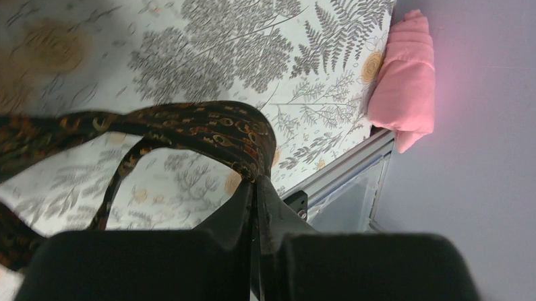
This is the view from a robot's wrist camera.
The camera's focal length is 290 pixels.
The separation between the fingertips and the pink cloth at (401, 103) measures 0.276 meters.
